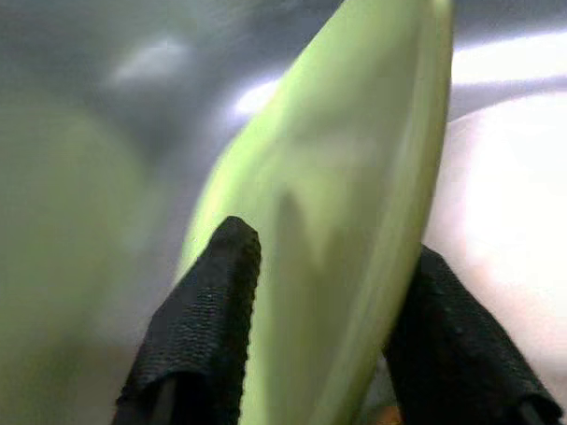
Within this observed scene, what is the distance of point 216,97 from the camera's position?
265mm

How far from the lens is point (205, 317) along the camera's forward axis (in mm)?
63

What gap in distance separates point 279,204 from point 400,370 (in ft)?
0.267

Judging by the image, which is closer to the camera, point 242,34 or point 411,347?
point 411,347

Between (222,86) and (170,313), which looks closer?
(170,313)

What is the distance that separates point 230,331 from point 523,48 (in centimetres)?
24.9

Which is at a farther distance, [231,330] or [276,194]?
[276,194]

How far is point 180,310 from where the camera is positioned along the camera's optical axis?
6.4 centimetres

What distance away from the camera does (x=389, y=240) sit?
64mm

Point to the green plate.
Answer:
(333, 202)

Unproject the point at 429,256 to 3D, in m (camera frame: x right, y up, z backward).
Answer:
(0.030, -0.009, -0.077)

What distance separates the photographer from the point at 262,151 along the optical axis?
18.4 centimetres

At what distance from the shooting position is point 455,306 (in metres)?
0.066

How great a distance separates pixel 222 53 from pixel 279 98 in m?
0.092

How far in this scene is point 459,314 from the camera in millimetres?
65

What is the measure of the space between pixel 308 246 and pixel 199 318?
0.051 metres

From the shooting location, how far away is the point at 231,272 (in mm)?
72

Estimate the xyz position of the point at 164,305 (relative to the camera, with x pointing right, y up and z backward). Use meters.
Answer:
(-0.022, -0.017, -0.068)
